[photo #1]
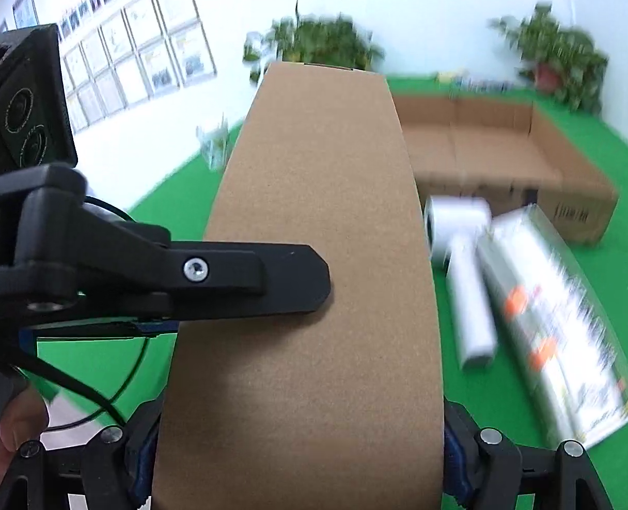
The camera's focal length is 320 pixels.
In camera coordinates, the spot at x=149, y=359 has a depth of 28 cm.
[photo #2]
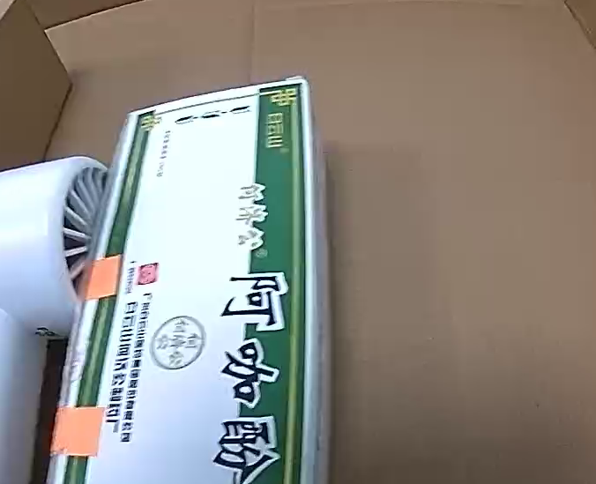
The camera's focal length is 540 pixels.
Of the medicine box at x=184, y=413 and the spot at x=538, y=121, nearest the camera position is the medicine box at x=184, y=413.
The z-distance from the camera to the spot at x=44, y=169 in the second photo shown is 14 cm.
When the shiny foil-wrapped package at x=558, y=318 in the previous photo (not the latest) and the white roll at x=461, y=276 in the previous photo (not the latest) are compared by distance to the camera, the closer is the shiny foil-wrapped package.
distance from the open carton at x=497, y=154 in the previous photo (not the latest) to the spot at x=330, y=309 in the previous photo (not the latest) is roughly 53 cm
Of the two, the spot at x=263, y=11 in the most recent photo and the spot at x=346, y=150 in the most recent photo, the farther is the spot at x=263, y=11 in the most recent photo.
